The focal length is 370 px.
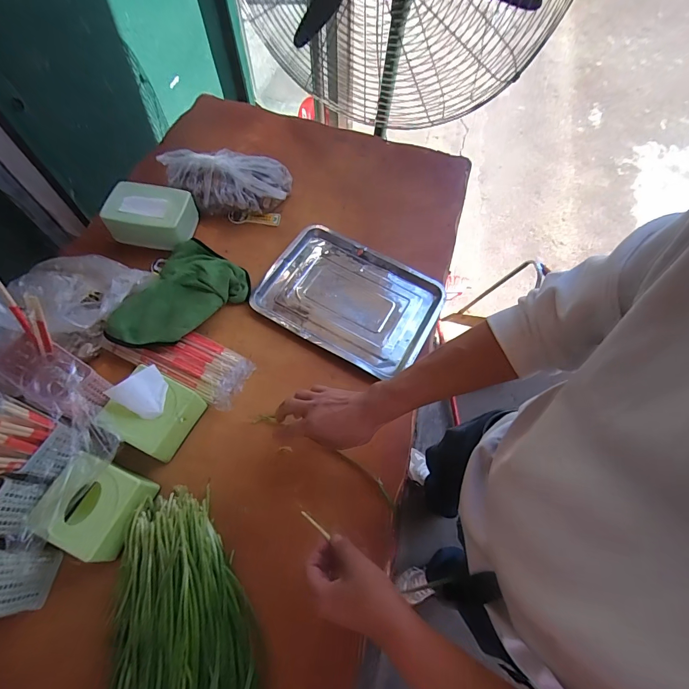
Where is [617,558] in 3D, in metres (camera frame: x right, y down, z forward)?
(0.194, 0.152, 0.265)

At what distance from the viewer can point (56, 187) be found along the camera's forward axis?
35.38 inches

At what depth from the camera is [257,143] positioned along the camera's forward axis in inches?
39.00

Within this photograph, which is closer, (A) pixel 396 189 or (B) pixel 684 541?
(B) pixel 684 541

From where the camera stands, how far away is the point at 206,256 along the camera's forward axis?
768 mm

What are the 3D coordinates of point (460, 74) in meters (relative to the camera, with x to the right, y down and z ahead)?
(0.260, -0.604, 0.834)

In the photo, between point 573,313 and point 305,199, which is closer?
point 573,313

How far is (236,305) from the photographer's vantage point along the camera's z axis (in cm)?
72.9

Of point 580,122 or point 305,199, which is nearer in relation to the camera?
point 305,199

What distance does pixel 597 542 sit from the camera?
28.2cm

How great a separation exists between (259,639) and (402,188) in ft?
2.950

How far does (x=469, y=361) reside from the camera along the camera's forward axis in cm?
46.8

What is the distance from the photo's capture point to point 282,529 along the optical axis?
561mm

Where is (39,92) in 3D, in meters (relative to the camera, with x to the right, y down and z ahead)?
(-0.650, -0.537, 0.793)

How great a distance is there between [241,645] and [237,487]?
198 mm

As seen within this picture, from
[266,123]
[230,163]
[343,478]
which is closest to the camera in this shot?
[343,478]

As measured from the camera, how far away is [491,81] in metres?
0.821

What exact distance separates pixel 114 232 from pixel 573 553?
88.3 cm

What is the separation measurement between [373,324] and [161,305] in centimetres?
39.4

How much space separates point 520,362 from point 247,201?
633 millimetres

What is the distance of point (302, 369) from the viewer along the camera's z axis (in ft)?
2.233

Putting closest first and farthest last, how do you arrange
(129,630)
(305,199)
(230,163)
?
(129,630) < (230,163) < (305,199)

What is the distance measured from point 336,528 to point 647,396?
0.448 metres
